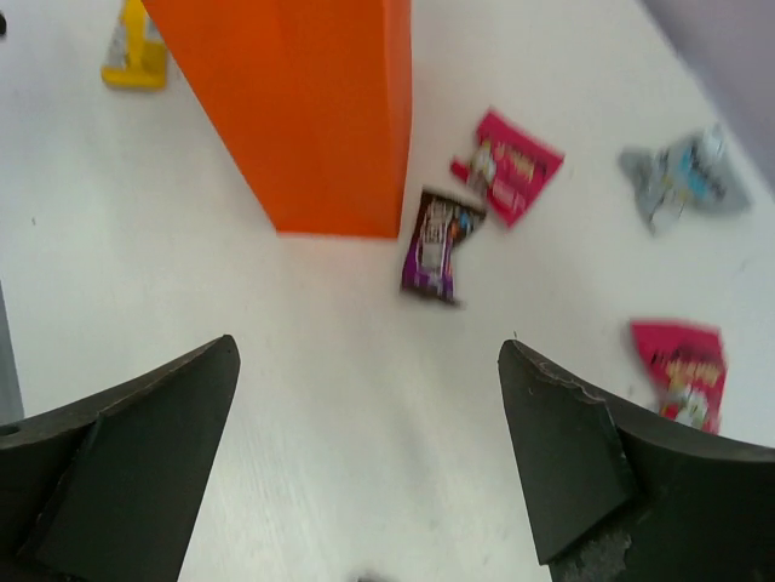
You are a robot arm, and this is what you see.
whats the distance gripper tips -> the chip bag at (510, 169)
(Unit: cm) about 35.4 cm
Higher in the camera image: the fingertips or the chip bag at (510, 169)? the chip bag at (510, 169)
